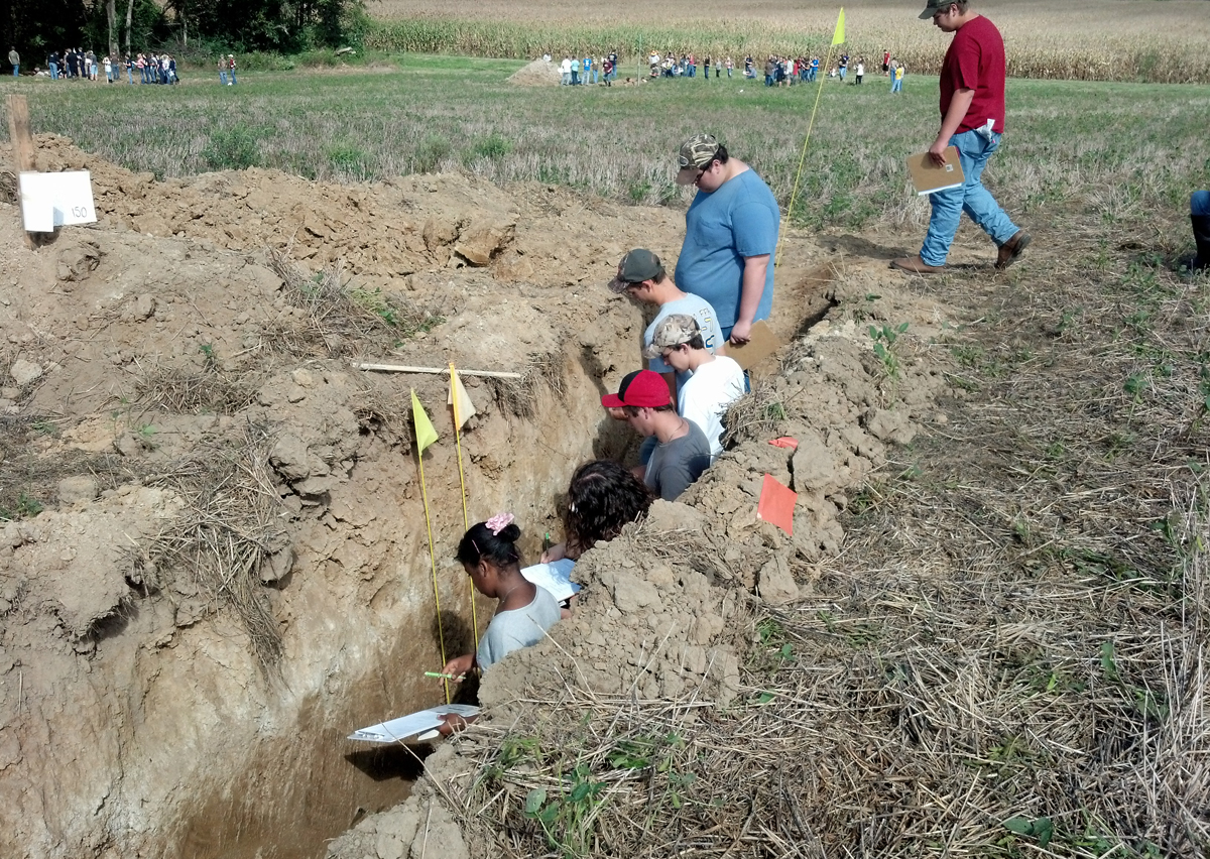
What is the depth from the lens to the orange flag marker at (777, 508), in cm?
405.1
